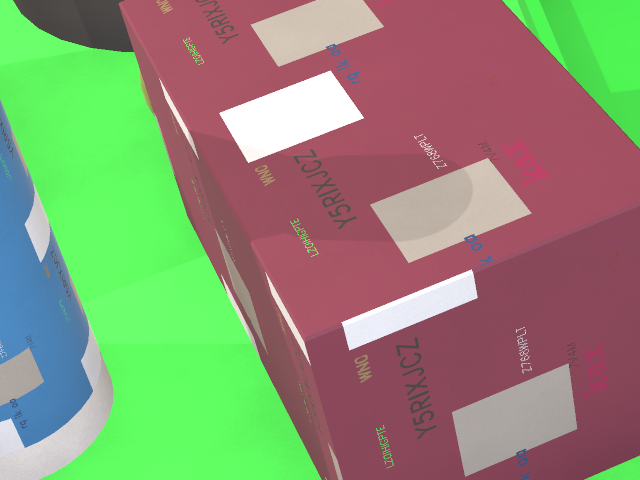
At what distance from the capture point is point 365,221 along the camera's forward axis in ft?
1.41

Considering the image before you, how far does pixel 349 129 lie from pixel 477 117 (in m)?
0.04

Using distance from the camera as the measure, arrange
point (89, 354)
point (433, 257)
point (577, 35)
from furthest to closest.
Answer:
point (577, 35)
point (89, 354)
point (433, 257)

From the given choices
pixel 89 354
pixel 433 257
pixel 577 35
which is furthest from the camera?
pixel 577 35

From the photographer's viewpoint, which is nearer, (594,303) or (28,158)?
(594,303)

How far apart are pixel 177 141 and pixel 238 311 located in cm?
6.2

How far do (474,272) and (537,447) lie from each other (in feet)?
0.24

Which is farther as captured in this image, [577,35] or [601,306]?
[577,35]

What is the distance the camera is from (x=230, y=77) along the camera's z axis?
49.0cm

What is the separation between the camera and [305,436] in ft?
1.60

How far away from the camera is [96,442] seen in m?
0.52

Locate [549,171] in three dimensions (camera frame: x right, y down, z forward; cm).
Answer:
(6.0, -1.8, 43.0)

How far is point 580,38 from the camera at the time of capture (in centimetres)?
62.6

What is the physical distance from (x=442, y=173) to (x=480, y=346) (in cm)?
4.8

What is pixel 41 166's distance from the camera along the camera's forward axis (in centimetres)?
63.7

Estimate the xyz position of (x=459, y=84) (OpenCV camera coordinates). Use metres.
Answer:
(0.040, -0.044, 0.466)

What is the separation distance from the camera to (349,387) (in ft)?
1.36

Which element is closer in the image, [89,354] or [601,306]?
[601,306]

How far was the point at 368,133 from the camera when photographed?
0.46m

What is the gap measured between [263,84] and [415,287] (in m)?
0.10

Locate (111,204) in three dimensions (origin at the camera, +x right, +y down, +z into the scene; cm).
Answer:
(-7.7, -1.3, 61.0)

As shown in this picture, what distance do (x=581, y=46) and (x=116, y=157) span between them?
0.18 m

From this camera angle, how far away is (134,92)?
2.172 feet
